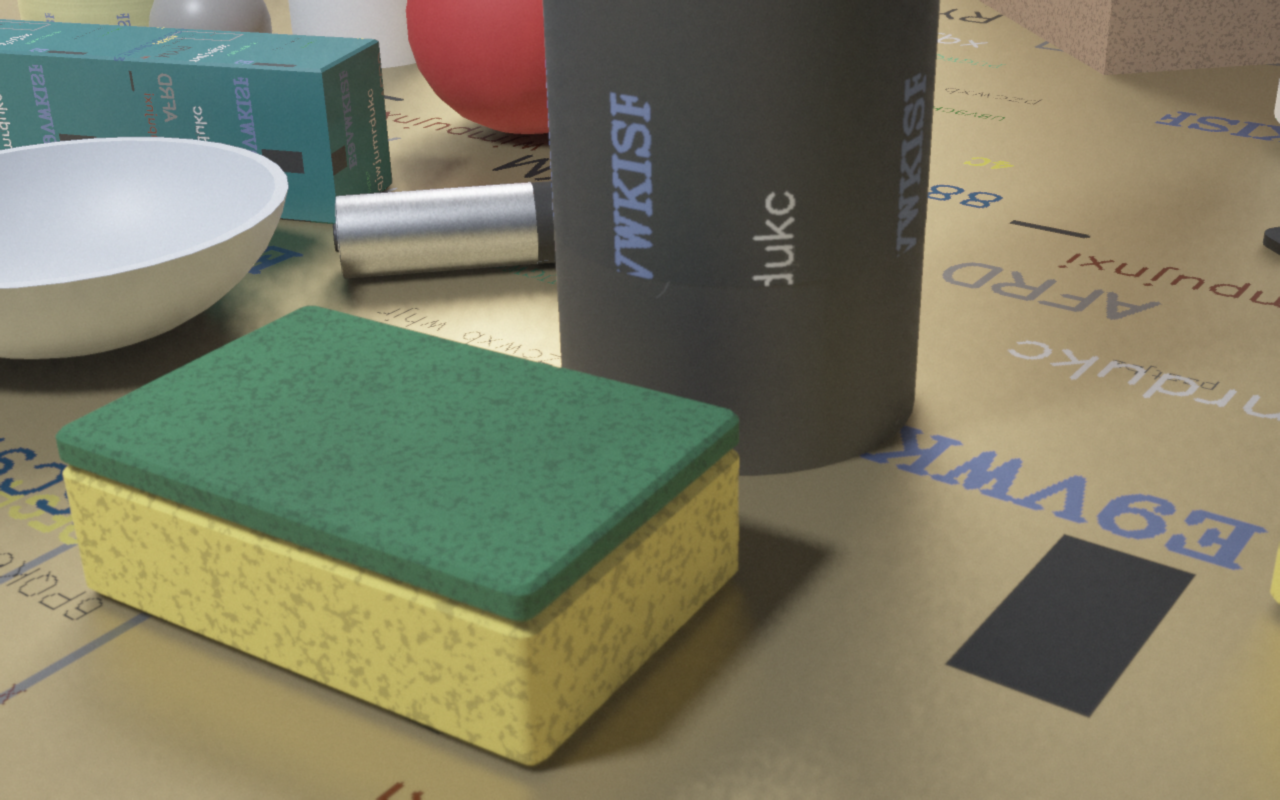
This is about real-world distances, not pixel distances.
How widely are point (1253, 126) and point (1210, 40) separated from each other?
0.241 feet

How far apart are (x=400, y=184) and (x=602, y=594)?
265 mm

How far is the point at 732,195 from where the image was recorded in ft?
0.924

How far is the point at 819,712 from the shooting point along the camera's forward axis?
0.790 ft

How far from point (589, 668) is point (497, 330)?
0.152 metres

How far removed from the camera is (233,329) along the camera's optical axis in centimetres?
37.7

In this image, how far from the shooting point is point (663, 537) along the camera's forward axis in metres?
0.246

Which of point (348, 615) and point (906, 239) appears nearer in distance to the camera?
point (348, 615)

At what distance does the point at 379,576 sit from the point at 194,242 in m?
0.203

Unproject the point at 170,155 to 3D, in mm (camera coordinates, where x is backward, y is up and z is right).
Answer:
(-416, 65, -124)

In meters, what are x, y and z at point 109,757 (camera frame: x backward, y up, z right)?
(-0.235, -0.053, -0.079)

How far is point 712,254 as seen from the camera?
0.942 ft

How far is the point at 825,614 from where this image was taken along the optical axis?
26.4 centimetres

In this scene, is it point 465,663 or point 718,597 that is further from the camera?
point 718,597

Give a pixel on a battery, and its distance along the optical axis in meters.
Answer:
[444, 229], 0.395 meters

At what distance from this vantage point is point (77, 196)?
41.6 centimetres

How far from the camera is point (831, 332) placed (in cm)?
29.7
